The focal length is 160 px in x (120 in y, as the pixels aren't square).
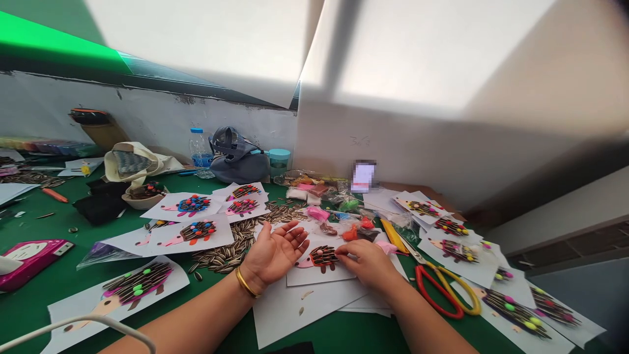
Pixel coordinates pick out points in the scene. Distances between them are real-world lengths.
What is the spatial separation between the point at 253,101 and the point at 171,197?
0.428 metres

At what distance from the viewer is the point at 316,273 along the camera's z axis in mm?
330

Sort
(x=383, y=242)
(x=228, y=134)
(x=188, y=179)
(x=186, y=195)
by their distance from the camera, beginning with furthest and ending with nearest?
1. (x=188, y=179)
2. (x=228, y=134)
3. (x=186, y=195)
4. (x=383, y=242)

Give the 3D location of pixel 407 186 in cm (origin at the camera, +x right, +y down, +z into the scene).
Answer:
(40.9, 3.7, 64.5)

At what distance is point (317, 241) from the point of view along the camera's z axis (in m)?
0.407

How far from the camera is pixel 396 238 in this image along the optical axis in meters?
0.423

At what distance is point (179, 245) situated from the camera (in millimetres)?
328

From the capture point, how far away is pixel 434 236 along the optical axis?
0.445 m

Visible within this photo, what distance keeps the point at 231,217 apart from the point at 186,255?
0.130m

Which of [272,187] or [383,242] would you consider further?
[272,187]

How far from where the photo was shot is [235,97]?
463 mm

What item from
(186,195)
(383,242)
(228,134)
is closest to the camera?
(383,242)

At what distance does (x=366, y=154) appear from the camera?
57.2cm

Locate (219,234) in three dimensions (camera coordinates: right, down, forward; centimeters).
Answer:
(-21.0, 17.3, 37.1)

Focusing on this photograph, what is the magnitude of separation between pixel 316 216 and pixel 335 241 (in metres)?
0.103

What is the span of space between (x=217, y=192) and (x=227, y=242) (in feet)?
0.677

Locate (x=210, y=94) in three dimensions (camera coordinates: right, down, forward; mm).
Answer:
(-285, -333, 458)

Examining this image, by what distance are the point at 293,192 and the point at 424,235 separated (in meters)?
0.422

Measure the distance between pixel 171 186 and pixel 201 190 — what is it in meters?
0.114

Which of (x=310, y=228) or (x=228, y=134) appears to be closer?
(x=310, y=228)

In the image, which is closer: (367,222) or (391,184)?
(367,222)

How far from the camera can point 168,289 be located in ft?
0.895

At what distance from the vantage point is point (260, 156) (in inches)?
21.41
